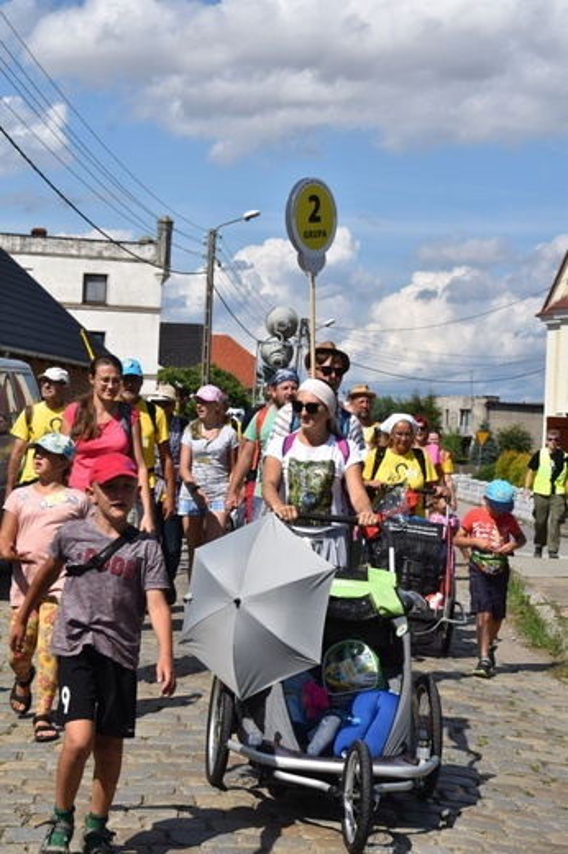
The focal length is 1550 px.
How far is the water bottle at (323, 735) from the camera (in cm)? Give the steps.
Edge pixels: (337, 716), (307, 755)
Real span: about 19.9 cm
Span in pixels = sqrt((337 - 307)^2 + (755 - 716)^2) = 49 px
Depth = focal length * real span / span in pixels = 1550 * 19.9 / 49 = 629.5 cm
